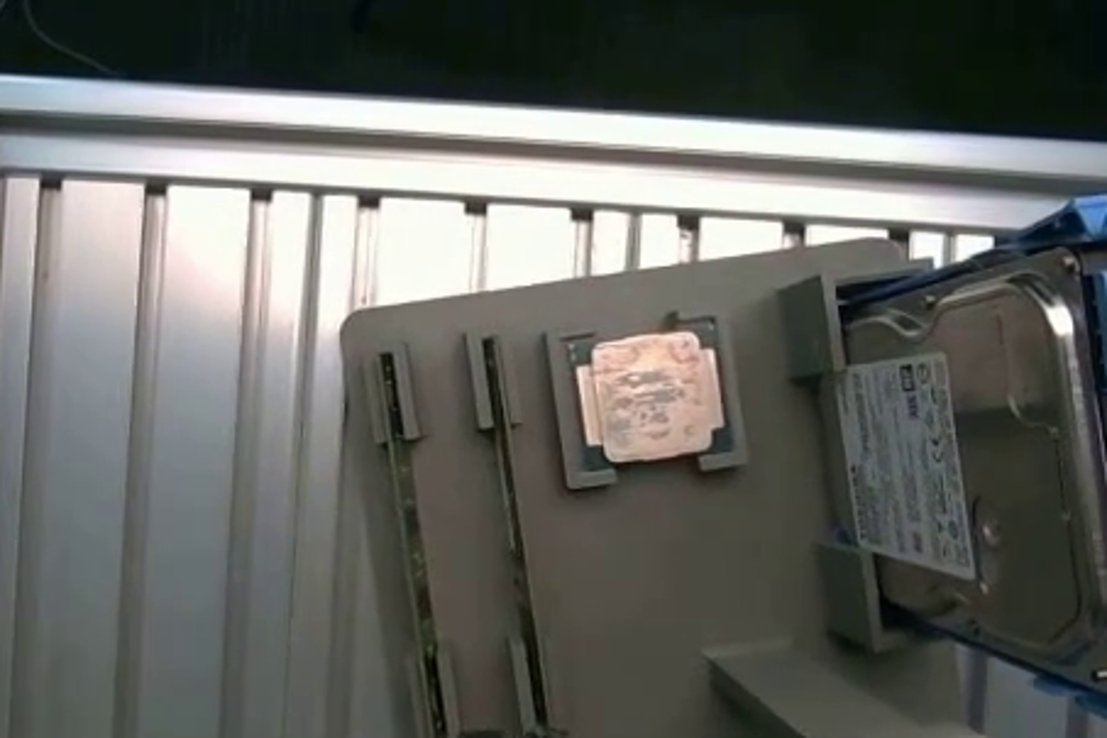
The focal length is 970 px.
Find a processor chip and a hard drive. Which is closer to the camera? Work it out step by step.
Processor chip: pixel (656, 379), depth ≈ 33.6 cm
Hard drive: pixel (1025, 533), depth ≈ 23.0 cm
Comparison: 23.0 < 33.6
Closer to the camera: hard drive
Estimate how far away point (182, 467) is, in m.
0.358
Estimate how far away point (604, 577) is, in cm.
35.0
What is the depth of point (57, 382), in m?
0.358
